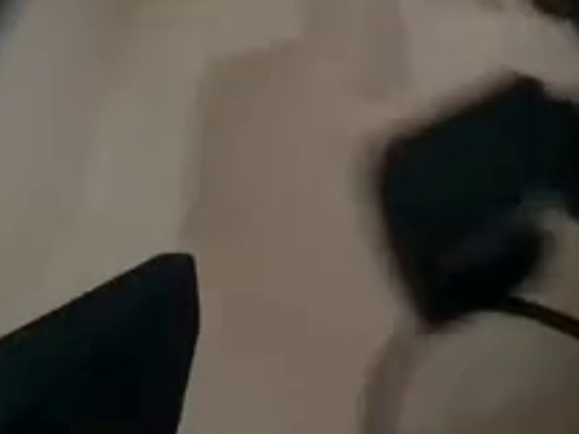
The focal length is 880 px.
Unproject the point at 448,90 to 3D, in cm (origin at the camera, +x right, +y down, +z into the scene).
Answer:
(5.8, -4.6, 30.8)

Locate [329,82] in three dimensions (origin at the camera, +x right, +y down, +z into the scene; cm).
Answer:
(1.6, -5.2, 33.4)

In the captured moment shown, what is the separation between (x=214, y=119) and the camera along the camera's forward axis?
0.341 metres

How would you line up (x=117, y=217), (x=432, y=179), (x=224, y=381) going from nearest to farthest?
(x=432, y=179), (x=224, y=381), (x=117, y=217)

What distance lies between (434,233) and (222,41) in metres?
0.243

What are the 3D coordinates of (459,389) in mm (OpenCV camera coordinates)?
(44, 43, 223)

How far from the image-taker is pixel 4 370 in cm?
7.8

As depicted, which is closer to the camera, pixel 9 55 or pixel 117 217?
pixel 117 217

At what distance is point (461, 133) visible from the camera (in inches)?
6.46

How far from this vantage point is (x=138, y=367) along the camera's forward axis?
92 mm

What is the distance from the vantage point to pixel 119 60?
39.5 centimetres

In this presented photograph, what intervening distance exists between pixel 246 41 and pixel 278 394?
18.2 centimetres

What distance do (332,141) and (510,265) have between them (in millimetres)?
128

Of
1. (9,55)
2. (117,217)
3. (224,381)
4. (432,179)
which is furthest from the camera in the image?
(9,55)

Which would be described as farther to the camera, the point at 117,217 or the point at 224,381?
the point at 117,217

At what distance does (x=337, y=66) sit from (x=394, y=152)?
17.9 centimetres

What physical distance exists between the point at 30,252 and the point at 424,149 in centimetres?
19.3

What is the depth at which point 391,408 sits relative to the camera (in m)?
0.226

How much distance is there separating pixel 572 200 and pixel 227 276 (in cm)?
13.1

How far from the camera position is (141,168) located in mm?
332

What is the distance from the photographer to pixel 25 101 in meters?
0.395

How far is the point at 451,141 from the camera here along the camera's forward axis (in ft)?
0.537
